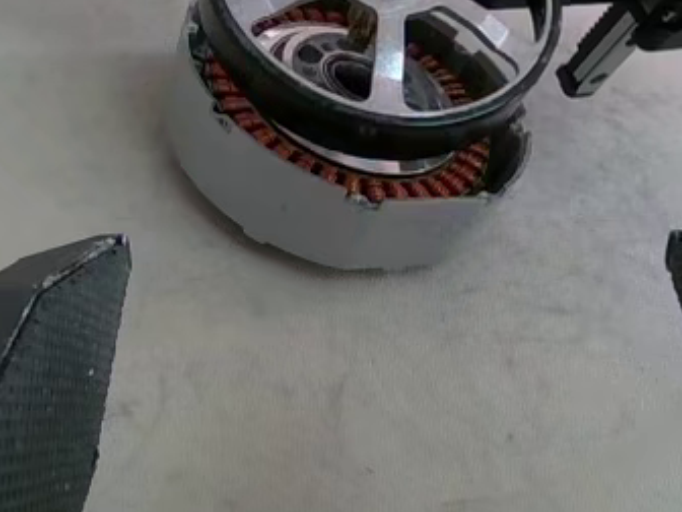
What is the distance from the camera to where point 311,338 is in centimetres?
17.5

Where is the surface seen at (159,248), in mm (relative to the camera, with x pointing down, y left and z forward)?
(-2, 40, 175)

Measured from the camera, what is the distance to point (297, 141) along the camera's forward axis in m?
0.17

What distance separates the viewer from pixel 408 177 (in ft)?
0.58

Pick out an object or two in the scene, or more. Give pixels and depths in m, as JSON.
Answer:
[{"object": "motor housing", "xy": [333, 171], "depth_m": 0.170}]

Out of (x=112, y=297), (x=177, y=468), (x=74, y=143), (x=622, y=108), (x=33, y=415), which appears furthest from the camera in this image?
(x=622, y=108)

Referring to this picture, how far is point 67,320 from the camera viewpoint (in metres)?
0.08

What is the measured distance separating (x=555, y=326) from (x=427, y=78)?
0.07 m

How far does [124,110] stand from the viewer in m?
0.19

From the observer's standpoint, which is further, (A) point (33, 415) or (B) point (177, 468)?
(B) point (177, 468)

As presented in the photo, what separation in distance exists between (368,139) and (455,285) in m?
0.05

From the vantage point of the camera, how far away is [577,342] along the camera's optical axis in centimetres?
20.6

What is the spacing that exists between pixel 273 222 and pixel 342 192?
0.061ft

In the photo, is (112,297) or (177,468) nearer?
(112,297)

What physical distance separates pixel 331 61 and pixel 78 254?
0.10 meters

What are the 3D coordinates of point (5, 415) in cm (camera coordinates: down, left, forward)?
(1.3, 2.8, 6.7)

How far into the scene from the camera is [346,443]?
0.533 feet

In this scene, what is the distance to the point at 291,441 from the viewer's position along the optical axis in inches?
6.21
